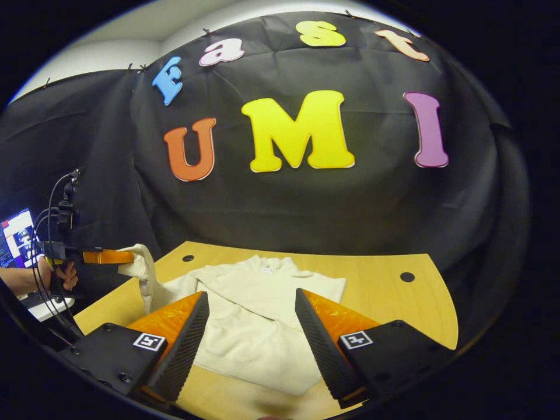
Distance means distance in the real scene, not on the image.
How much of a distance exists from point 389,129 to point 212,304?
82.5 cm

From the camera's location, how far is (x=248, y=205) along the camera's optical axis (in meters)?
0.714

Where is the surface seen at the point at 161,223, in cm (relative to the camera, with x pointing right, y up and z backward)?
(-66.3, -8.6, -89.9)

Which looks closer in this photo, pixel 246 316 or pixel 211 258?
pixel 246 316

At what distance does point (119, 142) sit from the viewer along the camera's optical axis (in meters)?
0.685

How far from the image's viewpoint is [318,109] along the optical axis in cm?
53.2

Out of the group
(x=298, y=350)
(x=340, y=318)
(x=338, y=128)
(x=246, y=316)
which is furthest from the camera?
(x=338, y=128)

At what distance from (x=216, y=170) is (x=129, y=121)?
0.716 metres

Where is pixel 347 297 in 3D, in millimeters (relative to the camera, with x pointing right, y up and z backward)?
(203, -279, -459)

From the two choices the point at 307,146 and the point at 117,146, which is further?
the point at 117,146

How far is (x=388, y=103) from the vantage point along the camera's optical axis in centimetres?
45.6

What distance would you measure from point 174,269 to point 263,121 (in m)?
0.740

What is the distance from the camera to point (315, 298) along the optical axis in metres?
0.127

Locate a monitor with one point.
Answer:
(7, 238)

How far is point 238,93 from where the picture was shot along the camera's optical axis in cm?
58.0

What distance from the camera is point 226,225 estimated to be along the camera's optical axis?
77.6cm

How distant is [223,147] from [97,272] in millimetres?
1138

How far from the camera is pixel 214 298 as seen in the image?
468mm
